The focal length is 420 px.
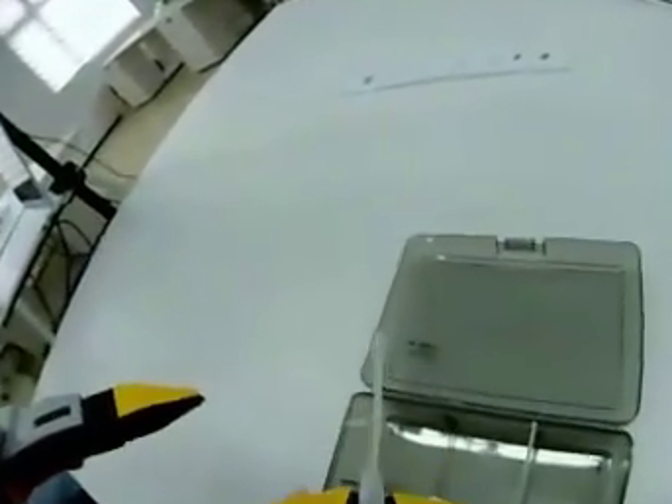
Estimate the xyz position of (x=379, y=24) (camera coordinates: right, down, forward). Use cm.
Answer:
(6.5, -39.3, 63.4)

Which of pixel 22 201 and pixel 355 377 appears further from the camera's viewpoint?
pixel 22 201

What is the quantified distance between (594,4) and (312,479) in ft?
2.169

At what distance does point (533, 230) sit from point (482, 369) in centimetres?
12.4

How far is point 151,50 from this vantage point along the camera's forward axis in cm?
411.3

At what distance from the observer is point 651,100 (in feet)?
0.972

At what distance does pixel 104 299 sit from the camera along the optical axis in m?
0.558

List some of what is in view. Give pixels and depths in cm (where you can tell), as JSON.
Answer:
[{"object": "divider", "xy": [373, 493]}, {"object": "thin clear strip", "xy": [529, 459]}, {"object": "box", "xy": [479, 463], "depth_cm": 21.3}]

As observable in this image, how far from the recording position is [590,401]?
0.180 m

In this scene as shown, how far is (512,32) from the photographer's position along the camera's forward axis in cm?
45.5

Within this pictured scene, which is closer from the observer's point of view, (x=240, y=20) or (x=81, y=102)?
(x=240, y=20)

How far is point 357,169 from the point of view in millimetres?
423

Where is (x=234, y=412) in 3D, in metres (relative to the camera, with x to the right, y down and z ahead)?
(-0.088, 0.133, 0.325)

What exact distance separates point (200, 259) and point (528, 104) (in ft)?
1.295

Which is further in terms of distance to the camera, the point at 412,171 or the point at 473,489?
the point at 412,171

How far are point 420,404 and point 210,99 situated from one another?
771 mm

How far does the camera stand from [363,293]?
33.0 cm

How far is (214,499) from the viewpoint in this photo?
11.26 inches
